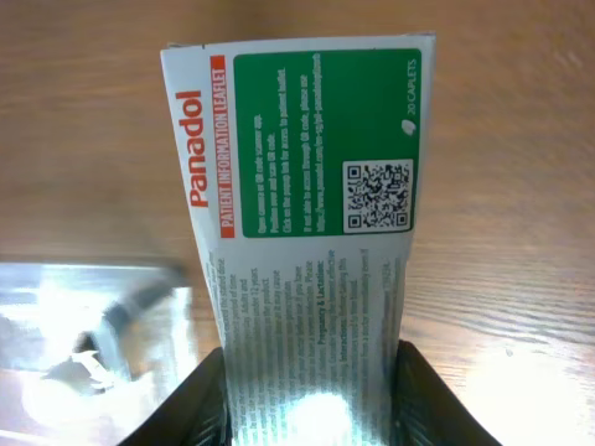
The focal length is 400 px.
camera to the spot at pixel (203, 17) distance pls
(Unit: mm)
It's 259 millimetres away.
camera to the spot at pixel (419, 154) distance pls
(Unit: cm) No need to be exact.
It's roughly 7 centimetres from the lens.
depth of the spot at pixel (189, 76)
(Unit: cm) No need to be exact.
The spot at pixel (189, 76) sits about 7 centimetres away.
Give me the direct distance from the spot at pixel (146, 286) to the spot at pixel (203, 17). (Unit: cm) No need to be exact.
approx 18 centimetres
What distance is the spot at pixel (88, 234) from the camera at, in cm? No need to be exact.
33 centimetres.
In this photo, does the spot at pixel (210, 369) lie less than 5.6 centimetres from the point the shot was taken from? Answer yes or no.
No
